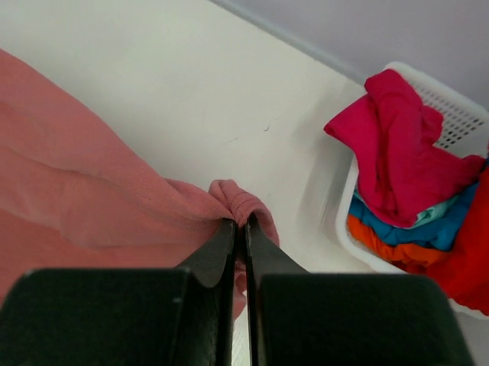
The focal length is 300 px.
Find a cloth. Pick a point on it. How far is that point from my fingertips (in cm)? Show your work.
Where the fingertips would meet: at (240, 218), depth ≈ 14.9 cm
Cloth: at (391, 131), depth ≈ 39.9 cm
Forward = object depth - fingertip depth = 39.9 - 14.9 = 25.0 cm
Right of the fingertips ≈ 19.8 cm
Down from the fingertips ≈ -8.7 cm
Distance = sqrt(forward^2 + right^2 + down^2) = sqrt(25.0^2 + 19.8^2 + (-8.7)^2) = 33.1 cm
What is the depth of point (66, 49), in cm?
49.1
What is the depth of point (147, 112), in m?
0.485
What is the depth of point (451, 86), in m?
0.564
